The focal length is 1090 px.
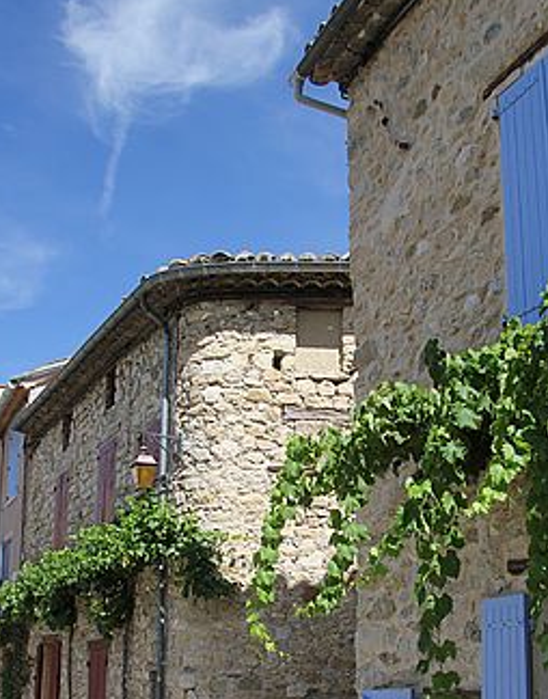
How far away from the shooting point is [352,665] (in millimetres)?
11129

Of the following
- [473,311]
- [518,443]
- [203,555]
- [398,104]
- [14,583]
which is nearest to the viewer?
[518,443]

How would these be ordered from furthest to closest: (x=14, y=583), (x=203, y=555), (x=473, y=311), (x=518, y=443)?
(x=14, y=583)
(x=203, y=555)
(x=473, y=311)
(x=518, y=443)

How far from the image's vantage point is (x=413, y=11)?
766 cm

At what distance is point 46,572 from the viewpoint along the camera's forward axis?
1440cm

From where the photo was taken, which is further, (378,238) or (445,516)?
(378,238)

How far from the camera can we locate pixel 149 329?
1289cm

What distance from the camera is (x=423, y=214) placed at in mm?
7209

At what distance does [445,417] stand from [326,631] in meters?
6.92

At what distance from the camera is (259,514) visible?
11.4 meters

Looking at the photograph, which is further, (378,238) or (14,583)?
(14,583)

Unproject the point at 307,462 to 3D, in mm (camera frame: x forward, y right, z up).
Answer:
(5437, 167, -568)

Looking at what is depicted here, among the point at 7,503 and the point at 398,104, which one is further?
the point at 7,503

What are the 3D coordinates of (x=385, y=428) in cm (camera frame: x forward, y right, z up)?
(523, 54, -38)

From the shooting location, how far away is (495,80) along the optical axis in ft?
21.3

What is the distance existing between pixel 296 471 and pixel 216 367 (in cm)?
641

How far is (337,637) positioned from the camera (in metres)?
11.2

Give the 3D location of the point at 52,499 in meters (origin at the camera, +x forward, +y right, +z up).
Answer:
(17.46, -3.51, -2.39)

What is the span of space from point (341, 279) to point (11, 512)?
11.7m

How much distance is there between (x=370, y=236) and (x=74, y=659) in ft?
29.5

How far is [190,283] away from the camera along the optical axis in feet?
38.8

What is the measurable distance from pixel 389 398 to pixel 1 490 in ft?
62.8

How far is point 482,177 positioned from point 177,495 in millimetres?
6008
